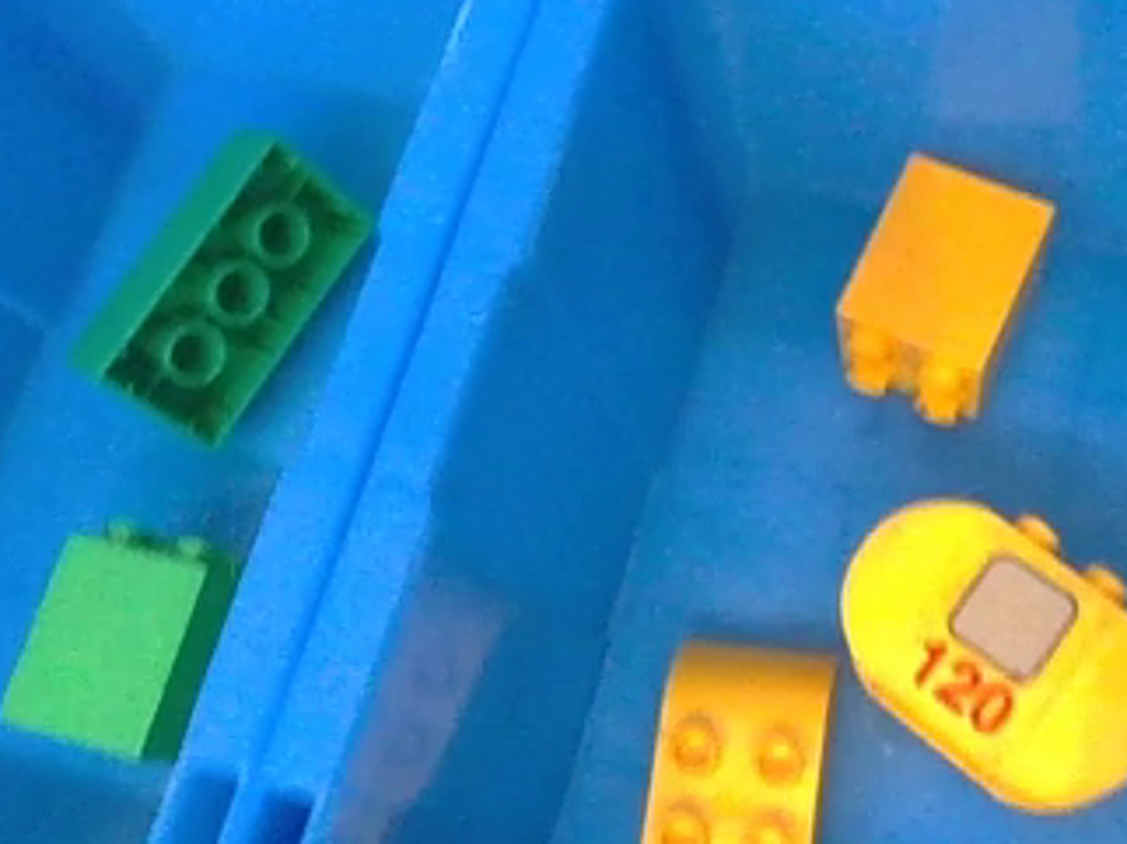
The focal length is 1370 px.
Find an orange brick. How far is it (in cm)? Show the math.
Location: (943, 285)
Edges: (895, 390), (978, 178)
Apparent span = sqrt((978 - 895)^2 + (390 - 178)^2) = 228 px
Actual span ≈ 4.7 cm
Distance = focal length * actual span / apparent span = 1370 * 4.7 / 228 = 28.2 cm
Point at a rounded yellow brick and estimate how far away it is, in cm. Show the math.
Location: (736, 810)
Edges: (647, 804), (818, 821)
Apparent span = sqrt((818 - 647)^2 + (821 - 804)^2) = 172 px
Actual span ≈ 3.2 cm
Distance = focal length * actual span / apparent span = 1370 * 3.2 / 172 = 25.5 cm
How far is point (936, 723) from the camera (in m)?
0.244
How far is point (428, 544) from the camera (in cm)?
18.8
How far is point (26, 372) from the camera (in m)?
0.317
